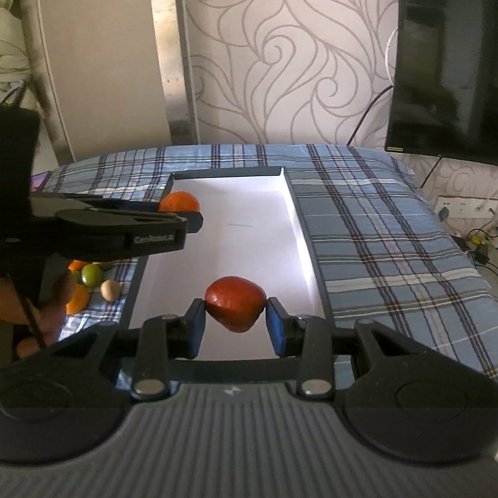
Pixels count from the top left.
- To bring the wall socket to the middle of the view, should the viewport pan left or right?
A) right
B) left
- A) right
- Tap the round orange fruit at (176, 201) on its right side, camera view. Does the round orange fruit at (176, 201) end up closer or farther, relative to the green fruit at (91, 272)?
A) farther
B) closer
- B) closer
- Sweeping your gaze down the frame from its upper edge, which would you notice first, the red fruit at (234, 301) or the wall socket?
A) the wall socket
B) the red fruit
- A) the wall socket
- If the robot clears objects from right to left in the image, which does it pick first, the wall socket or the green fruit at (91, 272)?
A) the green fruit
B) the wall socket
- B) the wall socket
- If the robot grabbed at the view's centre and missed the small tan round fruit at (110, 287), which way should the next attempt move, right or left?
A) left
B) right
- A) left
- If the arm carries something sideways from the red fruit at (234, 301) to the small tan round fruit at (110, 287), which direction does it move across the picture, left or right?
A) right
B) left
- B) left
